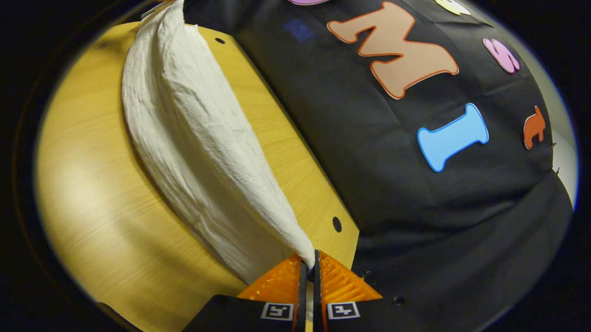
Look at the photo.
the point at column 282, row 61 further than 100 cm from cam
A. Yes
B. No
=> B
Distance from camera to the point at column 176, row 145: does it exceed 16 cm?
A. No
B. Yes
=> A
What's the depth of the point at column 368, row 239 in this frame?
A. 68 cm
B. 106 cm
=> A
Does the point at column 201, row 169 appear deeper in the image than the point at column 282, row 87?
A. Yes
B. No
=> B
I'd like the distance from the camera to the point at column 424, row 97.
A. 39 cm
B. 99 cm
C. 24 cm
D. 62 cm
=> A
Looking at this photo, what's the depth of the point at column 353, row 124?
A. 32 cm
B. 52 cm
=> B
